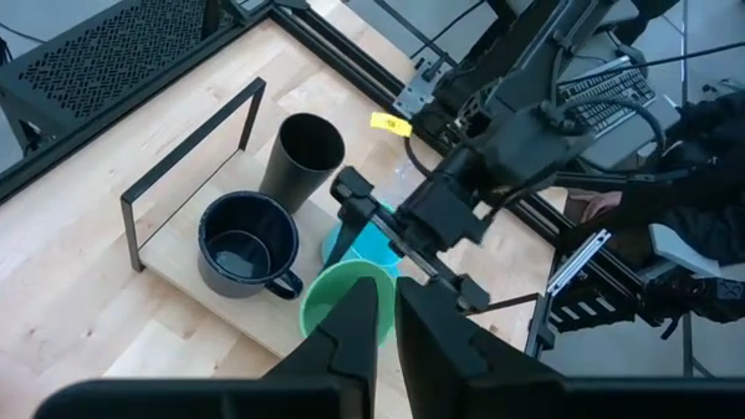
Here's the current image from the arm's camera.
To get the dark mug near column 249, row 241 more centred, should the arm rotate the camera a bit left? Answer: yes
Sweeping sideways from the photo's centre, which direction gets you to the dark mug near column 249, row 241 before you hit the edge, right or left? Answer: left
